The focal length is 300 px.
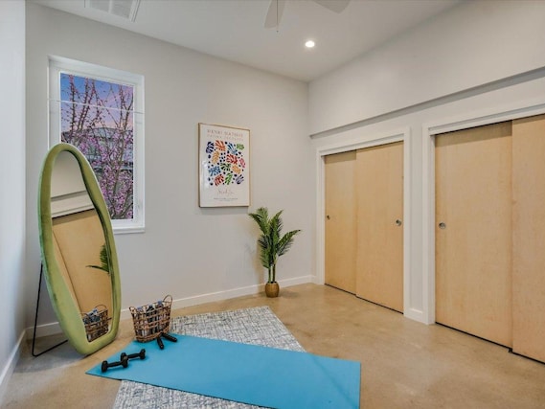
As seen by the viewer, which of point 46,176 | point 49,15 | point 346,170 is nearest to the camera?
point 46,176

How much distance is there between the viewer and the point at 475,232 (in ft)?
8.35

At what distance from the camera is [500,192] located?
7.82 feet

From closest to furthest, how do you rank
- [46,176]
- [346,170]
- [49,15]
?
[46,176], [49,15], [346,170]

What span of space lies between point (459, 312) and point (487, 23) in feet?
8.11

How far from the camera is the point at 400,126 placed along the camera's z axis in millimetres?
3065

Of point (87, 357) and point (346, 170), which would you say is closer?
point (87, 357)

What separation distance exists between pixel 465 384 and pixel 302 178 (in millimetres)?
2941

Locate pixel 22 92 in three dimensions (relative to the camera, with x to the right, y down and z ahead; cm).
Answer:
(-206, -93, 252)

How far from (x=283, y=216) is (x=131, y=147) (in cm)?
203

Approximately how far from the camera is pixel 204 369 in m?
2.12

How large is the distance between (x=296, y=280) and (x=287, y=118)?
2271 millimetres

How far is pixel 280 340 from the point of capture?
2.53 metres

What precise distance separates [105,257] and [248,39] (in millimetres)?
2571

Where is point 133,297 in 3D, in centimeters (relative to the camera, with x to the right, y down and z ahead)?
(-141, 95, 308)

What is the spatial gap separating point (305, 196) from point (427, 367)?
8.56ft

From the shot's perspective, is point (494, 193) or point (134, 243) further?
point (134, 243)

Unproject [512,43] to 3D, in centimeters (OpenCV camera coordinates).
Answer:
(183, -122, 218)

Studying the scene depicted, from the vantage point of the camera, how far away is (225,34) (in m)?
3.03

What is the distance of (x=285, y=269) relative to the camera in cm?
410

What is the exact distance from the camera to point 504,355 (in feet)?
7.26

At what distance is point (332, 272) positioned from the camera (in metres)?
4.09
